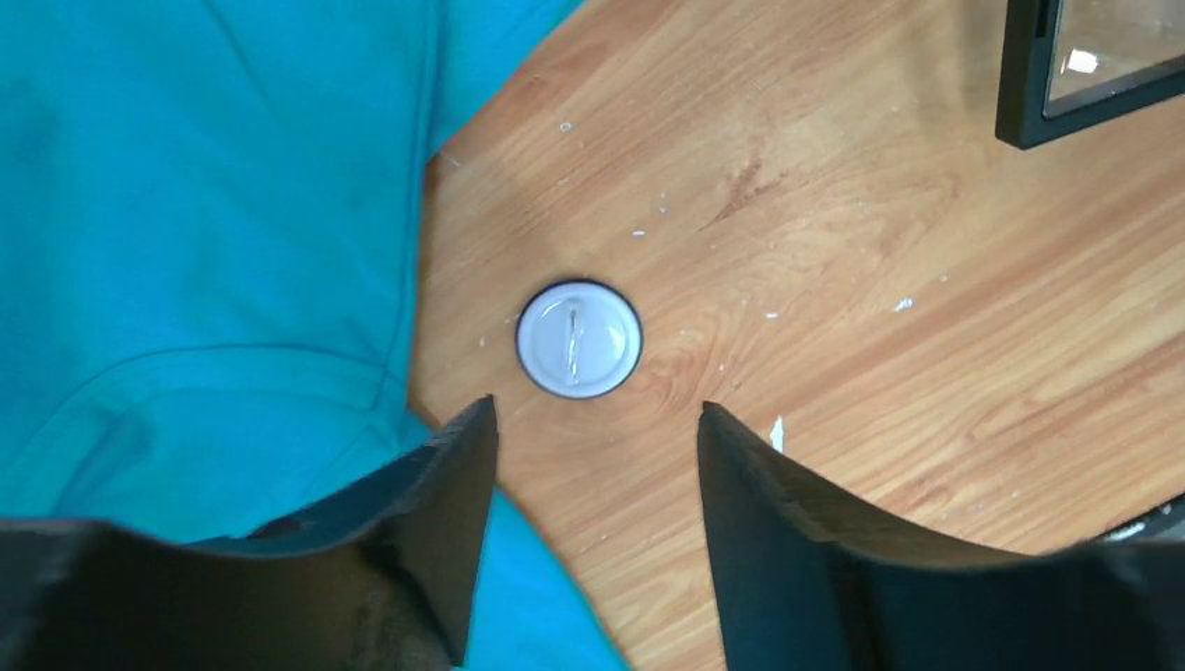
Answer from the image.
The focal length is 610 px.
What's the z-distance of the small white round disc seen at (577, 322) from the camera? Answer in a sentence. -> The depth of the small white round disc seen at (577, 322) is 20.5 centimeters.
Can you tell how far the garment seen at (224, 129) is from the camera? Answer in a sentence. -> The estimated depth of the garment seen at (224, 129) from the camera is 16.2 centimeters.
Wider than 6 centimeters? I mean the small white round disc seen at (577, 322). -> no
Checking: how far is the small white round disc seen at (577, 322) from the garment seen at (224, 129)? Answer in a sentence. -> The distance from the small white round disc seen at (577, 322) to the garment seen at (224, 129) is 11.5 centimeters.
